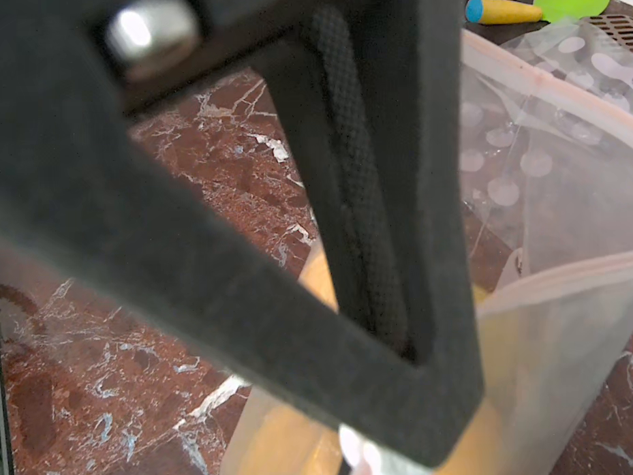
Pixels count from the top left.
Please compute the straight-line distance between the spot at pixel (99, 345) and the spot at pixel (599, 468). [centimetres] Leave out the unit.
31.1
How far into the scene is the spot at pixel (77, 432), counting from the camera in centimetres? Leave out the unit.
30.0
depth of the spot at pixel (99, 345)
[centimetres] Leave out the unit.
33.3
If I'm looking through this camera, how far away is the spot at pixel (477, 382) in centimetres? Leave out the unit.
7.1
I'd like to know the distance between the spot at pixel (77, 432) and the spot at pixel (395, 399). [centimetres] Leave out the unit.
29.4
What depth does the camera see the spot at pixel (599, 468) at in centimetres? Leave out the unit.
24.0
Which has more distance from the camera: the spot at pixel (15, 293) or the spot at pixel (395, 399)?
spot at pixel (15, 293)
